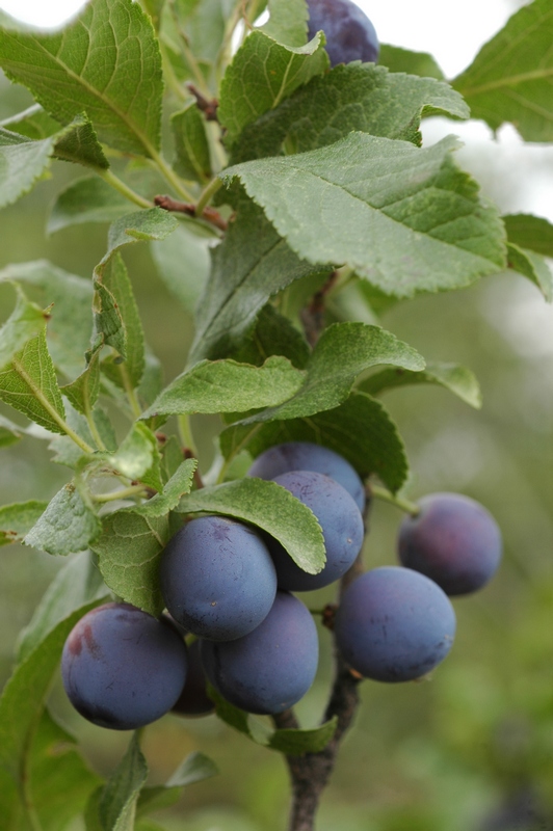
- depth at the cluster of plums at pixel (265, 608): 26 cm
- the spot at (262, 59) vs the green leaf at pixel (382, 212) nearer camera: the green leaf at pixel (382, 212)
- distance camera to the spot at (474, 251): 23 cm
